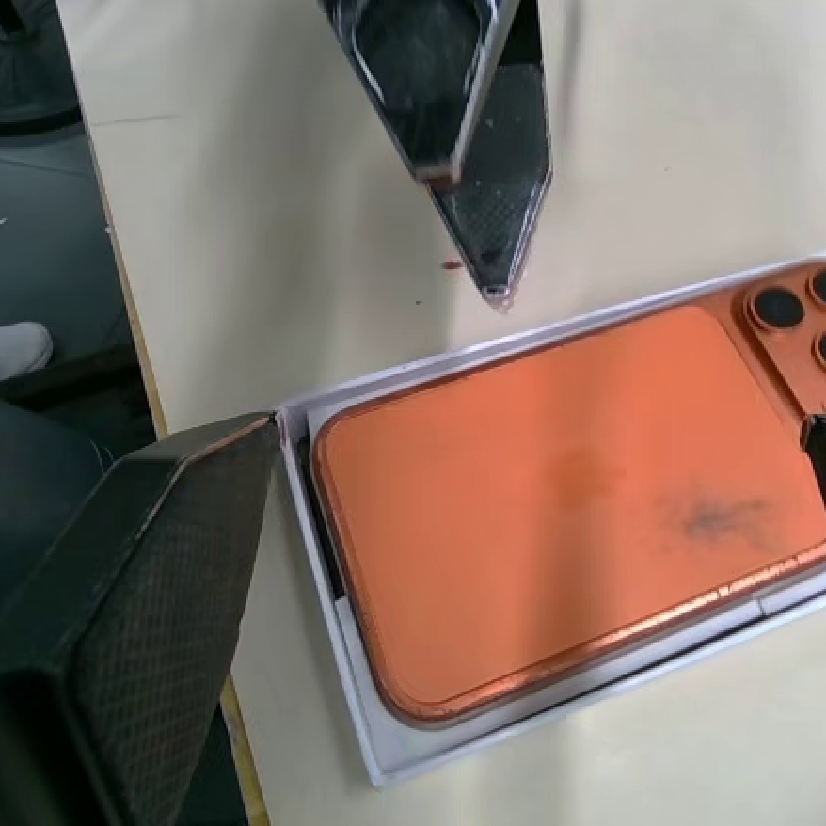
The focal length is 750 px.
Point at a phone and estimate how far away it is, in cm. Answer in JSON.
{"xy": [582, 490], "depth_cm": 19.1}
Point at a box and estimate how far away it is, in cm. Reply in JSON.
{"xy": [367, 740], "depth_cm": 16.5}
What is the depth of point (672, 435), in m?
0.202
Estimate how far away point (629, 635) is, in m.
0.173
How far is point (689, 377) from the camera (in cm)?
21.5
